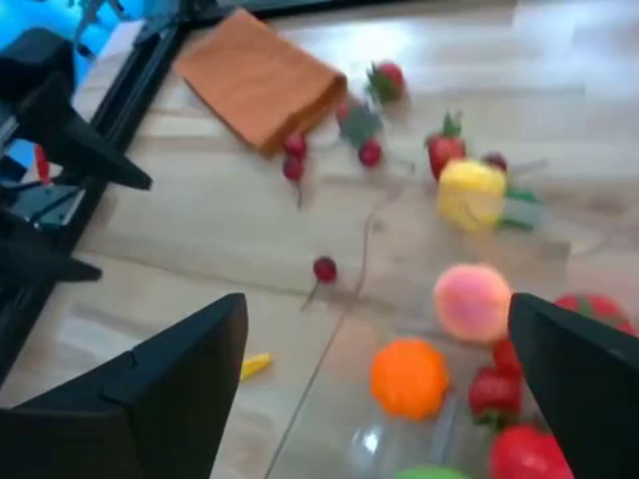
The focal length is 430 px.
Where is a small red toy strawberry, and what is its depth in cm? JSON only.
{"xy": [385, 73], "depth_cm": 40.9}
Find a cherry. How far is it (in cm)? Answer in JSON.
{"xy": [370, 151], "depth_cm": 39.4}
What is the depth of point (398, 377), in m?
0.28
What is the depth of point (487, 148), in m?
0.37
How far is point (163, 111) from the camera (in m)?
0.57
